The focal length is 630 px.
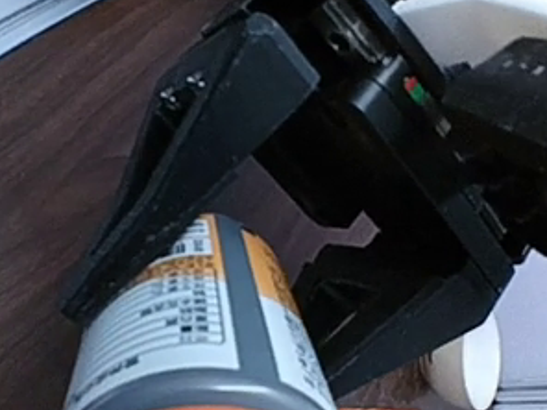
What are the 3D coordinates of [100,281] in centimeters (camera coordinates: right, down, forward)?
(-3.7, 1.7, 13.2)

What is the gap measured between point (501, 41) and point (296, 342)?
7.3cm

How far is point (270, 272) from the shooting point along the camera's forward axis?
0.14 meters

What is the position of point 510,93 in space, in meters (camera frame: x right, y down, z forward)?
(0.038, -0.018, 0.093)

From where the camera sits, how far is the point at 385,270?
171mm

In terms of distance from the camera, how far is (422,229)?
161 mm

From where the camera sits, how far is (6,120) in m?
0.32

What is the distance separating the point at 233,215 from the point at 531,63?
37.0 cm

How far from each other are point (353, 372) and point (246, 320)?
56 mm

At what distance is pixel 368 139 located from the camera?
0.476 feet

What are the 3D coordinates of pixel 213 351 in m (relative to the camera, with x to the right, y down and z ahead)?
(-0.009, 0.023, 0.094)

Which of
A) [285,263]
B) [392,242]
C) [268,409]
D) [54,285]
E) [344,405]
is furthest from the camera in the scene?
[344,405]

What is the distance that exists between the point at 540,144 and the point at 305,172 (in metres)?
0.11

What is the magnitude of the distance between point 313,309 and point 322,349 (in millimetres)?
24

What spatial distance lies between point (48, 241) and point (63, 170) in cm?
4.3

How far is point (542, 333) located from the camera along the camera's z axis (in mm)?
796

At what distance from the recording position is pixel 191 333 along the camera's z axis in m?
0.10

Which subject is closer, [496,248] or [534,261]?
[496,248]

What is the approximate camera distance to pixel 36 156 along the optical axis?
13.23 inches

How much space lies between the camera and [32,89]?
341 millimetres

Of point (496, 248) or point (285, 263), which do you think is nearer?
point (496, 248)

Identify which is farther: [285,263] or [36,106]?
[285,263]

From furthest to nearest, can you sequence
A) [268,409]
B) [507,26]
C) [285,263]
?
[285,263] → [507,26] → [268,409]
